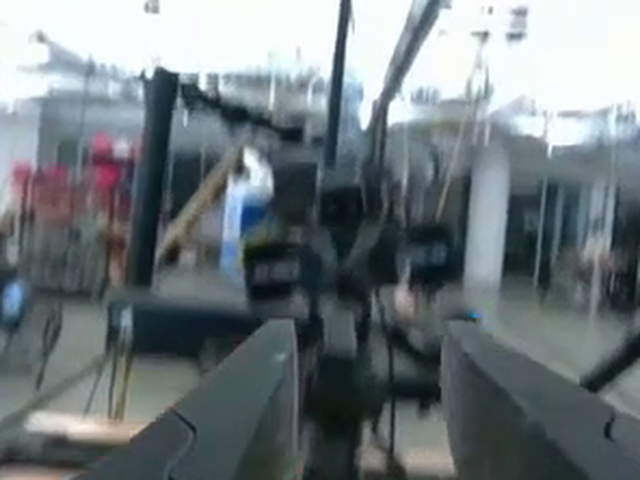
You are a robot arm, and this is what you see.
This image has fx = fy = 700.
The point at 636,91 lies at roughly 3.894 m from the camera.
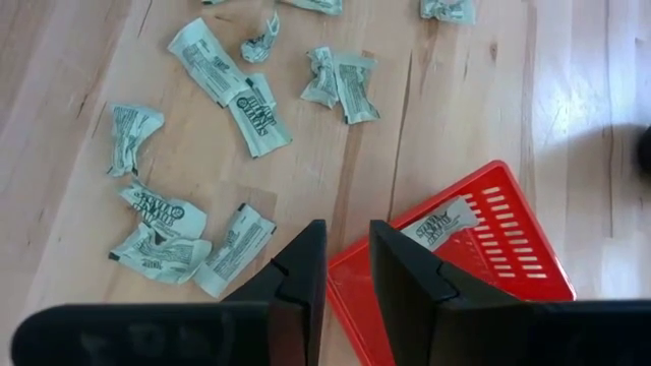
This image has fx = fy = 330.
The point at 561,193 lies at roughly 0.306 m from the camera.
